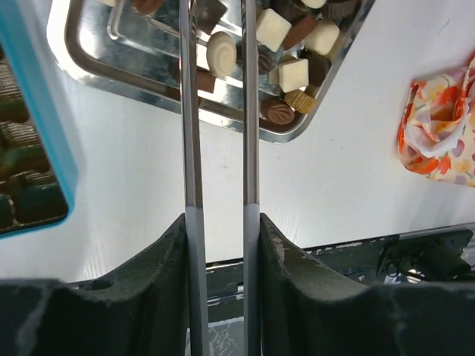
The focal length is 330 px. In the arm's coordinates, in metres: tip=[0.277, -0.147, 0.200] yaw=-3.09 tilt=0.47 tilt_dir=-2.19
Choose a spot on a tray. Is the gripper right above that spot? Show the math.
Tray: at (114, 45)
Where the gripper would land: (164, 102)
Gap right in the image ≈ -0.034 m
Gap up in the image ≈ 0.050 m
Image right, in the arm's axes = (cos(yaw), sin(yaw)) = (cos(-3.09), sin(-3.09)) = (-0.999, -0.052)
Image up, in the arm's axes = (-sin(yaw), cos(yaw)) = (0.052, -0.999)
Move = gap right × image right + gap up × image up = -0.034 × (-0.999, -0.052) + 0.050 × (0.052, -0.999) = (0.037, -0.048) m
Goal = tip + move = (0.277, -0.147) + (0.037, -0.048) = (0.314, -0.195) m
Length of the move = √(0.037² + (-0.048)²) = 0.061 m
Lined up (within 0.02 m)? 0.061 ≥ 0.02, so no
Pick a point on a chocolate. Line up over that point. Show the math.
Chocolate: at (306, 24)
Where the gripper would land: (164, 102)
Gap right in the image ≈ 0.129 m
Gap up in the image ≈ 0.062 m
Image right, in the arm's axes = (cos(yaw), sin(yaw)) = (cos(-3.09), sin(-3.09)) = (-0.999, -0.052)
Image up, in the arm's axes = (-sin(yaw), cos(yaw)) = (0.052, -0.999)
Move = gap right × image right + gap up × image up = 0.129 × (-0.999, -0.052) + 0.062 × (0.052, -0.999) = (-0.126, -0.069) m
Goal = tip + move = (0.277, -0.147) + (-0.126, -0.069) = (0.151, -0.216) m
Length of the move = √((-0.126)² + (-0.069)²) = 0.144 m
Lined up before the move (within 0.02 m)? 0.144 ≥ 0.02, so no
